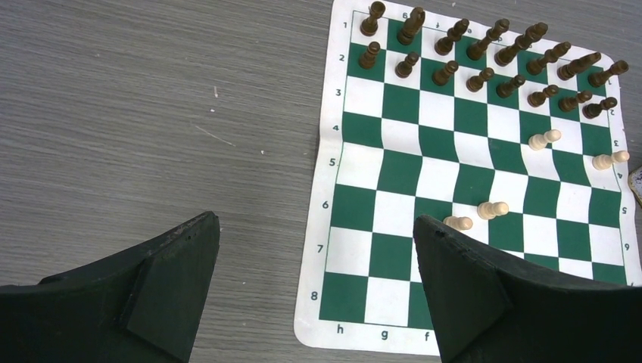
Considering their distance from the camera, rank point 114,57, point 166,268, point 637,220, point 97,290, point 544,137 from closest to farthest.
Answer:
point 97,290 < point 166,268 < point 114,57 < point 544,137 < point 637,220

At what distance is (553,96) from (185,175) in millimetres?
379

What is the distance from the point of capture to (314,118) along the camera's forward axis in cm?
29.4

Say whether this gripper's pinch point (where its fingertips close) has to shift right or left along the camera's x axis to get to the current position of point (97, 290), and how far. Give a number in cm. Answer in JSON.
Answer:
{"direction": "left", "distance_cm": 4.5}

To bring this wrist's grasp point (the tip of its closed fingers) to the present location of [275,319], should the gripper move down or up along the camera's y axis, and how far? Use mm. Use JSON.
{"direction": "down", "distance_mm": 87}

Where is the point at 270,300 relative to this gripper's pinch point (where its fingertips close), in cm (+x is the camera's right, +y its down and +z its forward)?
(-3.7, 7.3, 10.5)

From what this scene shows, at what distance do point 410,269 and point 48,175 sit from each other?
295 mm

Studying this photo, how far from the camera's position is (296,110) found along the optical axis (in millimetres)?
292

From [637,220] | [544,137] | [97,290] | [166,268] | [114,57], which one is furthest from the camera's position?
[637,220]

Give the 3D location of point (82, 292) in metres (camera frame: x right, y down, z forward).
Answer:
(-0.048, 0.022, 0.065)

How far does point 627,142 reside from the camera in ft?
1.156

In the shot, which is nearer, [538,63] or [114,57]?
[114,57]

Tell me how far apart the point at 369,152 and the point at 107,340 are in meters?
0.236

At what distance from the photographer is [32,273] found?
0.230m

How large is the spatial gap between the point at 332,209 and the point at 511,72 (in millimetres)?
248

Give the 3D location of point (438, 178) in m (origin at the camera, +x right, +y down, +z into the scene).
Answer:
(0.107, -0.004, 0.295)

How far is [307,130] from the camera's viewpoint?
290mm

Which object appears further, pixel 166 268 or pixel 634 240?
pixel 634 240

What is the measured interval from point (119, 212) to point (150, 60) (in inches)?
5.15

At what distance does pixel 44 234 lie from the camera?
0.237 meters

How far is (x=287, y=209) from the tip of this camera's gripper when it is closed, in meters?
0.125

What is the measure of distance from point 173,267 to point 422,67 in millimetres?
302

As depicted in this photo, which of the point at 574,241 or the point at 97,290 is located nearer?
the point at 97,290

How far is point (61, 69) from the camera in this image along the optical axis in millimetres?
263

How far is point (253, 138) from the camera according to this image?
0.917ft

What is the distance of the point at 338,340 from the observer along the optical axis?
25.6 centimetres

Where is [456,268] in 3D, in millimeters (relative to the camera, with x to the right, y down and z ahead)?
(42, 27, 102)
